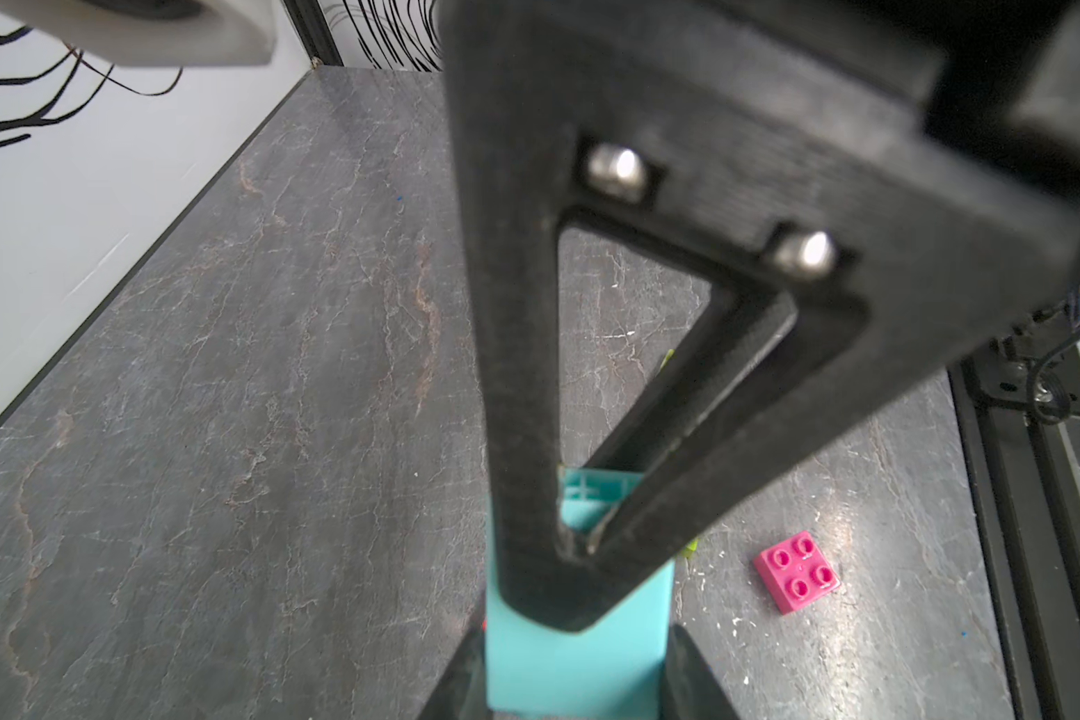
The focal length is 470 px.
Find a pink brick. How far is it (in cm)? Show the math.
Pixel: (793, 566)
Endpoints: (767, 588), (824, 555)
Apparent size = √((824 − 767)² + (588 − 555)²) = 66 px
Actual size ≈ 3.6 cm
Distance = focal length × actual size / apparent size = 470 × 3.6 / 66 = 25.6 cm
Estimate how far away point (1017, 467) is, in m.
0.30
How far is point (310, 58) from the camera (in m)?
0.65
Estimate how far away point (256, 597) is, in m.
0.29
